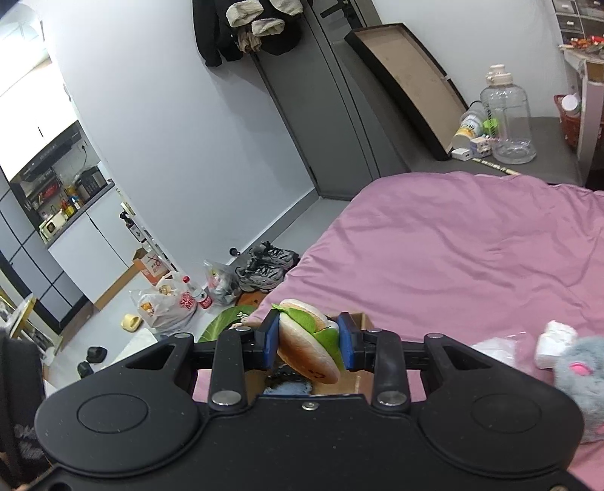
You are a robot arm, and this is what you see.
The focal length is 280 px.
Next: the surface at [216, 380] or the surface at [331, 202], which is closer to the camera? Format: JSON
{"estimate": "surface at [216, 380]"}
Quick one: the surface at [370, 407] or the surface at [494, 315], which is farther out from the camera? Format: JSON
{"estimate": "surface at [494, 315]"}
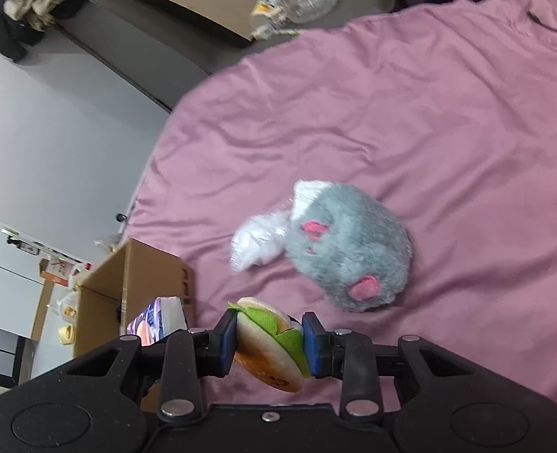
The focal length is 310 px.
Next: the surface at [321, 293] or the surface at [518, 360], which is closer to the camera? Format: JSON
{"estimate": "surface at [518, 360]"}
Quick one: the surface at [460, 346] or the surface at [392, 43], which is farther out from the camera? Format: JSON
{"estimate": "surface at [392, 43]"}
